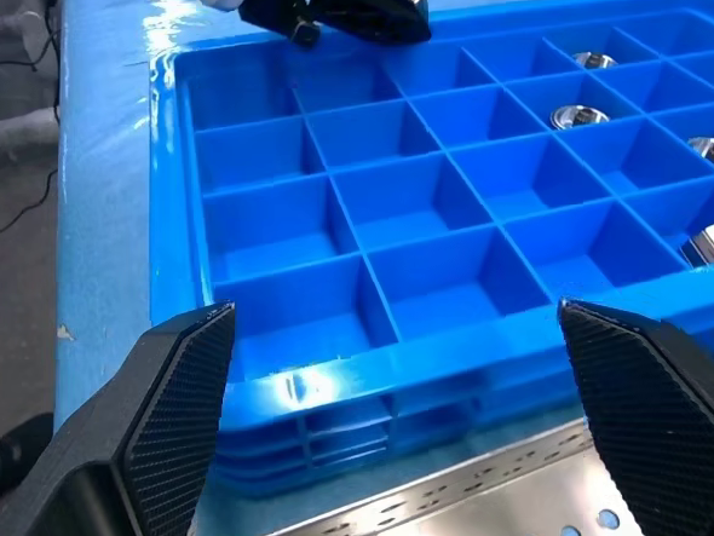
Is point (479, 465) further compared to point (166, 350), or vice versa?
point (479, 465)

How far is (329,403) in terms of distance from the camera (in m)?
0.117

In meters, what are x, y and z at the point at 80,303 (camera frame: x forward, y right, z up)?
(0.206, -0.123, -0.016)

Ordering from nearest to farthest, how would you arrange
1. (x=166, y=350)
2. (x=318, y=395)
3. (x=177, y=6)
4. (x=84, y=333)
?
1. (x=166, y=350)
2. (x=318, y=395)
3. (x=84, y=333)
4. (x=177, y=6)

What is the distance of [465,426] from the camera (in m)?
0.164

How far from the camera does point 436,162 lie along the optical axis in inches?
8.50

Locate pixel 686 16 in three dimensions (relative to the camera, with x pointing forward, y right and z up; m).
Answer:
(0.302, 0.210, 0.160)

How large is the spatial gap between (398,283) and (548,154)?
103 millimetres

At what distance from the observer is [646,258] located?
0.189 meters

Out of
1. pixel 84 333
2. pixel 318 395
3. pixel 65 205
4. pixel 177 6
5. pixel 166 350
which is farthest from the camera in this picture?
pixel 177 6

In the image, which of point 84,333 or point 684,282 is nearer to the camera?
point 684,282

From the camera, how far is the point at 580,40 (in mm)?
296

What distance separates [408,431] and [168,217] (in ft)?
0.347

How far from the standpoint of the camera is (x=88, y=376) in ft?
0.599

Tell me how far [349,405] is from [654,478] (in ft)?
0.225

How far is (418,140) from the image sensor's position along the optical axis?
0.238m

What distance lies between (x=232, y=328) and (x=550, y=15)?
282 mm

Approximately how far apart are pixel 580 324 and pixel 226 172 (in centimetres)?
18.9

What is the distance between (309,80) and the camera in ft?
0.854

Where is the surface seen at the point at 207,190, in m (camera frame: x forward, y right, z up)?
(0.239, -0.076, 0.039)

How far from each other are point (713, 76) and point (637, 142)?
0.088m

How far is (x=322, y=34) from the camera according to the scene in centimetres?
24.6

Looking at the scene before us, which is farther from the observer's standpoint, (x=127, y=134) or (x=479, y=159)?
(x=127, y=134)
